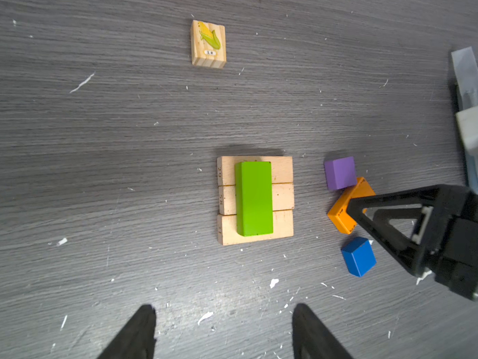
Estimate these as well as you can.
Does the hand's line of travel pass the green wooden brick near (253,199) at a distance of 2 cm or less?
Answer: no
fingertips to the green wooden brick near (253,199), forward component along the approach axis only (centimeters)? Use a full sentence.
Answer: The along-axis distance from the fingertips to the green wooden brick near (253,199) works out to 11.1 cm.
